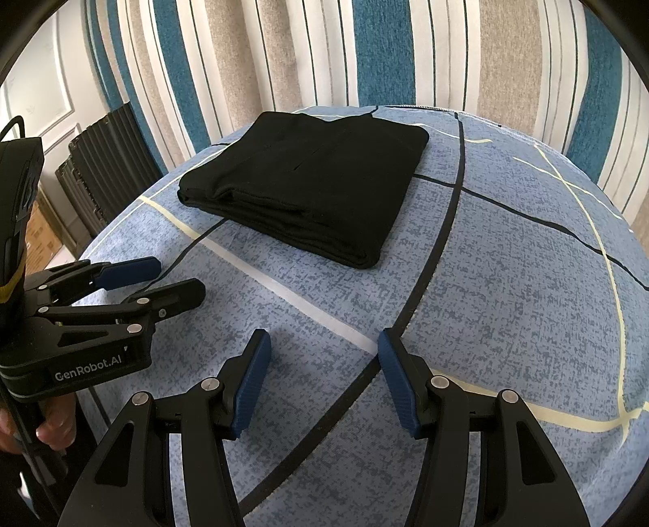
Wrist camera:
The point at (304, 191) is how far from the camera?
[1] 22.6 cm
[2] 15.5 cm
[2] 15.5 cm
does the point at (259, 289) exceed 20 cm in distance from the camera
[1] Yes
[2] No
[2] No
Which one is closer to the lens, the point at (514, 356) or the point at (264, 214), in this image?
[1] the point at (264, 214)
[2] the point at (514, 356)
[2] the point at (514, 356)
Can you tell how far the point at (193, 314) is from the camera?
[1] 9.6 cm
[2] 6.8 cm
[3] 13.6 cm
[3] 13.6 cm
